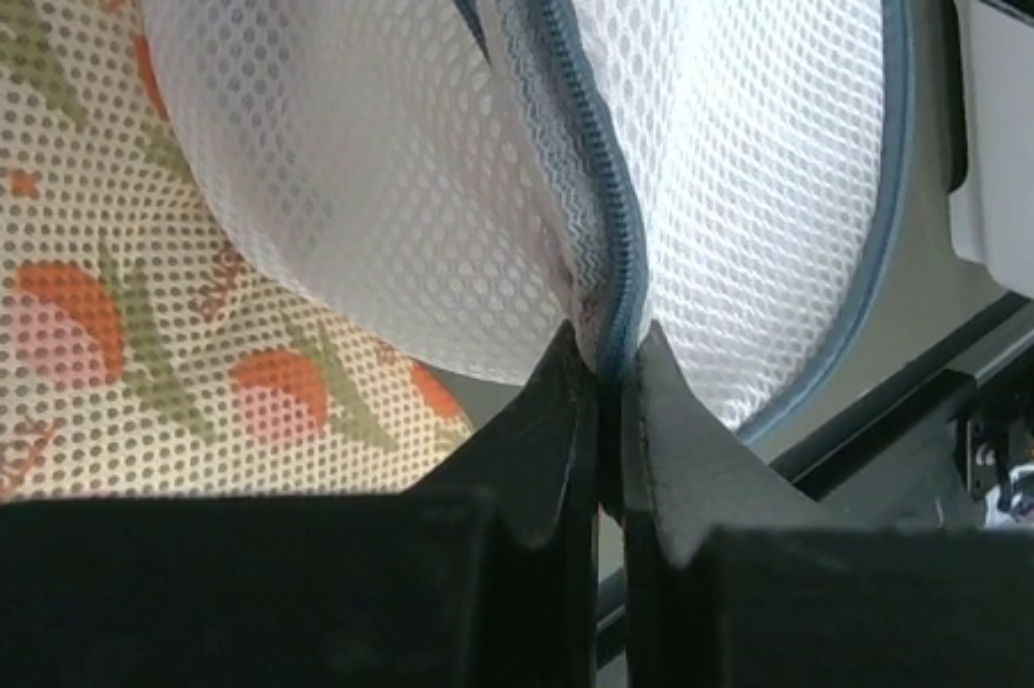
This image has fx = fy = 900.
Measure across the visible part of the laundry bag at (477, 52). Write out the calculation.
Actual size: about 16.5 cm
Opposite edges: (154, 52), (906, 52)
Size in the image = 906 - 154 = 752 px
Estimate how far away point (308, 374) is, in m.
0.218
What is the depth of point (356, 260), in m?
0.162
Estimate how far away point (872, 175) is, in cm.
20.9
